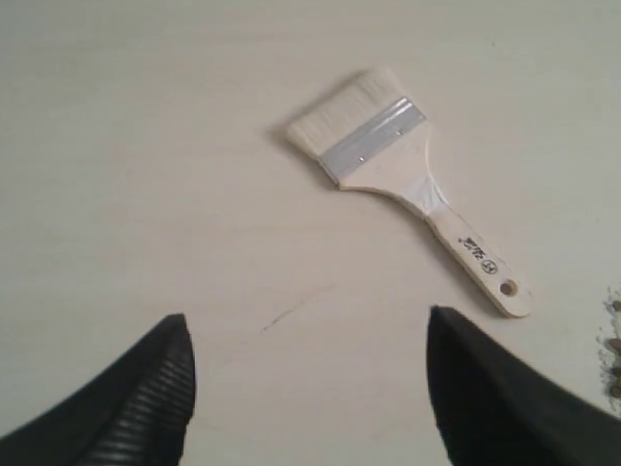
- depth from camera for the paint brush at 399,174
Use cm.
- 41.3 cm.
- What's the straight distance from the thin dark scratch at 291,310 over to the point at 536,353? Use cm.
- 18.2 cm.
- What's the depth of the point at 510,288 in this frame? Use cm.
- 38.6 cm.
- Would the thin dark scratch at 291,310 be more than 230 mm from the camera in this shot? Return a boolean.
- True
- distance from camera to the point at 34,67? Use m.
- 0.455 m.
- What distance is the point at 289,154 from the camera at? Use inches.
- 16.7 in.
